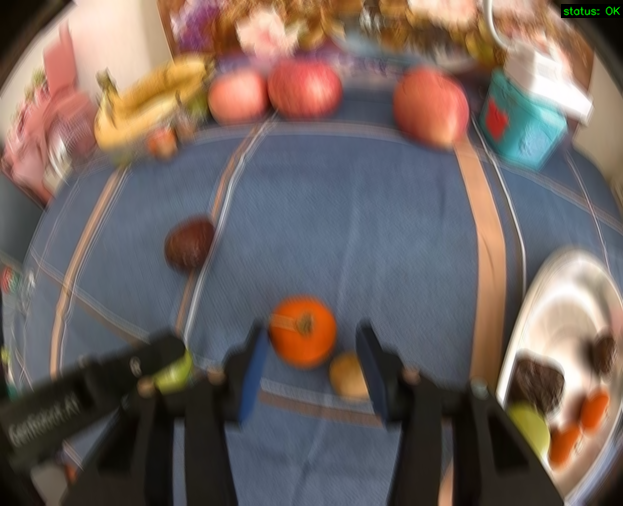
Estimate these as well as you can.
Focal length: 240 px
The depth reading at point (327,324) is 11 centimetres.
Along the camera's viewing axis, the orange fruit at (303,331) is 11 centimetres out.
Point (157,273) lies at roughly 16 centimetres from the camera.
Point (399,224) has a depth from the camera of 15 centimetres.
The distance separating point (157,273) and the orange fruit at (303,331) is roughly 13 centimetres.
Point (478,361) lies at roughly 11 centimetres from the camera.
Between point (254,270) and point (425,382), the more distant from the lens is point (254,270).
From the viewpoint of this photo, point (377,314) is 13 centimetres away.
